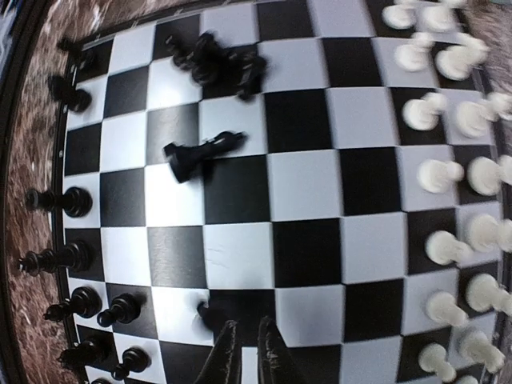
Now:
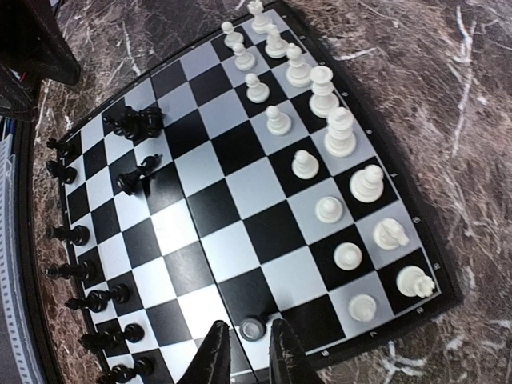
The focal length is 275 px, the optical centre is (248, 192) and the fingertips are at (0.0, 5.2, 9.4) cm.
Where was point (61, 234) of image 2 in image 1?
[48, 204]
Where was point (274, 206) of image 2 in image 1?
[389, 281]
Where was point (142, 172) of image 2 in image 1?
[210, 152]
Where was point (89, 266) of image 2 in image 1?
[81, 251]
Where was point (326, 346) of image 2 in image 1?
out of view
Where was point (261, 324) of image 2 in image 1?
out of view
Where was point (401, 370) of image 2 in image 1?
out of view
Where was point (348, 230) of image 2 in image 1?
[443, 330]
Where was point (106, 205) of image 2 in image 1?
[130, 174]
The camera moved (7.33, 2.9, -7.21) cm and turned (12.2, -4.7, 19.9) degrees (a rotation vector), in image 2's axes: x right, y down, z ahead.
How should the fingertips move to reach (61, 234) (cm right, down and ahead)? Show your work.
Match in image 1: (48, 204)
Lens distortion: large, but it mostly cancels out here
Corrected for the turn = (48, 204) rotated by (-12.2, 4.7, -19.9) degrees = (96, 326)
Disparity in y = 326 − 234 = 92 px
Pixels from centre = 326 − 192 = 134 px
Depth = (focal length × move down − pixels from centre × move ahead) ÷ disparity = (275 × 2.9 − 134 × (-7.21)) ÷ 92 = (797.5 − (-966.14)) ÷ 92 = 1763.64 ÷ 92 = 19.2 cm
Right of the camera ≈ -15.7 cm
Down from the camera ≈ 3.5 cm
Offset = (right, down, depth) − fingertips = (-15.7, 3.5, 19.2) − (0.0, 5.2, 9.4) = (-15.7, -1.7, 9.8) cm
If I closed now, would that point be between the fingertips? no
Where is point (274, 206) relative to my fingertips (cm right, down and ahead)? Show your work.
Match in image 1: (389, 281)
Lens distortion: too large to triangulate
Estimated depth ≈ 17.1 cm
Right of the camera = (x − centre x) × depth ÷ focal length = (274 − 248) × 17.1 ÷ 275 = 1.6 cm
Down from the camera = (y − centre y) × depth ÷ focal length = (206 − 192) × 17.1 ÷ 275 = 0.9 cm
Offset = (right, down, depth) − fingertips = (1.6, 0.9, 17.1) − (0.0, 5.2, 9.4) = (1.6, -4.3, 7.7) cm
If I closed now, would that point be between the fingertips? no
